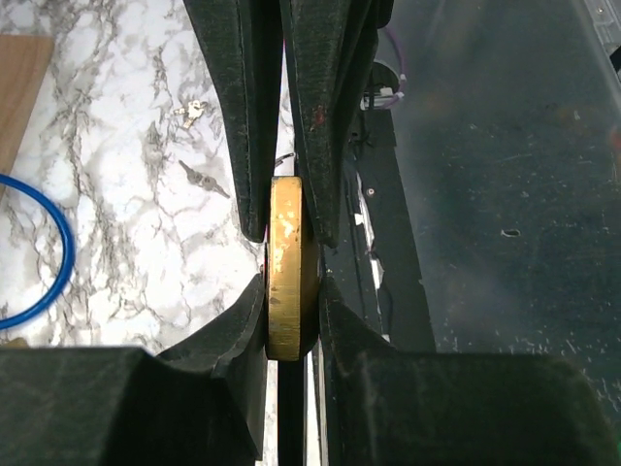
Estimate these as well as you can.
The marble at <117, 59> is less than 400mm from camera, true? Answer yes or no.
No.
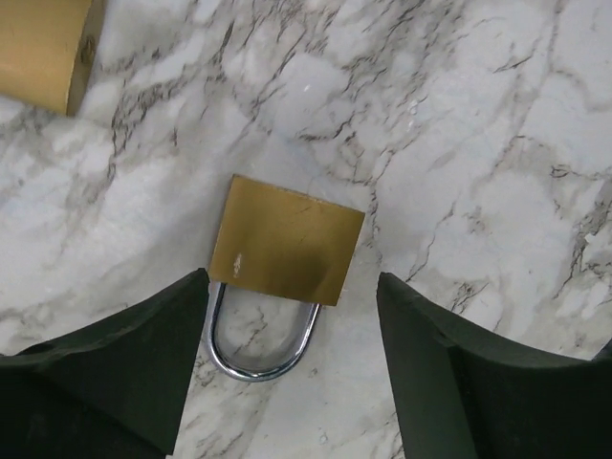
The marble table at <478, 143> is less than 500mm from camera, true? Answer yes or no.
Yes.
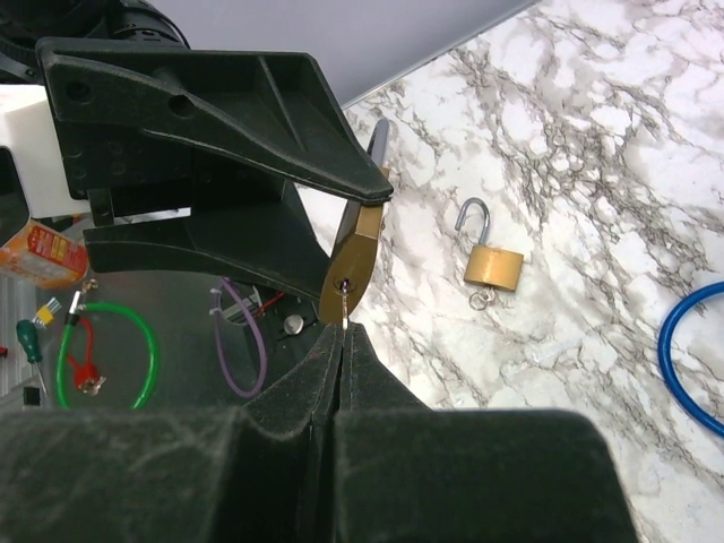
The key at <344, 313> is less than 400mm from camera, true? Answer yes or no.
Yes.
